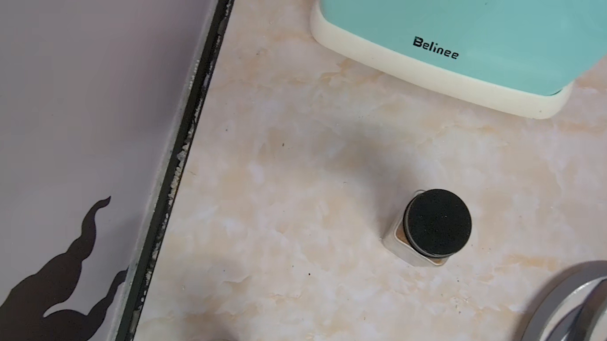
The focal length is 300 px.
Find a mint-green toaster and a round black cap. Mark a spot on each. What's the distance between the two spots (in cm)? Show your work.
Mint-green toaster: pixel (486, 23), depth: about 22.8 cm
Round black cap: pixel (436, 219), depth: about 19.2 cm
Offset across the image: about 14.8 cm
Depth offset = 22.8 - 19.2 = 3.6 cm
Distance = sqrt(offset across the image^2 + depth offset^2) = sqrt(14.8^2 + 3.6^2) = 15.2 cm
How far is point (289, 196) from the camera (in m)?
0.302
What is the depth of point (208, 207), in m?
0.301
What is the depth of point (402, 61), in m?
0.297
